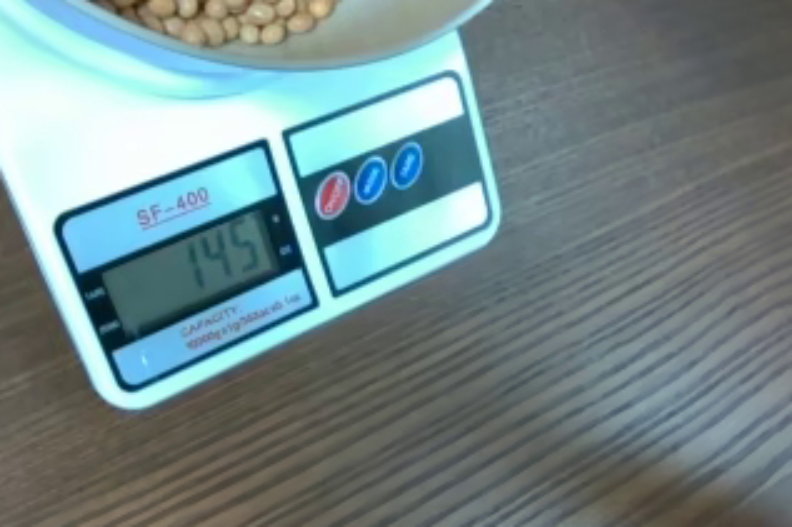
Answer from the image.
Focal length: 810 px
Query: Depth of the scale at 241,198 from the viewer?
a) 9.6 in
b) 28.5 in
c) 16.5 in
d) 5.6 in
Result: a) 9.6 in
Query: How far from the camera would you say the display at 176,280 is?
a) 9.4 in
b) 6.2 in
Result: a) 9.4 in
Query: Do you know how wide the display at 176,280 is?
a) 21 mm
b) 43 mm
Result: a) 21 mm
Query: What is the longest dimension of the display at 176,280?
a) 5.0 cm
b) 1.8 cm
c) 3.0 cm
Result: a) 5.0 cm
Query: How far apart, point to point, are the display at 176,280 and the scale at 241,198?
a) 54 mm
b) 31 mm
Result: b) 31 mm
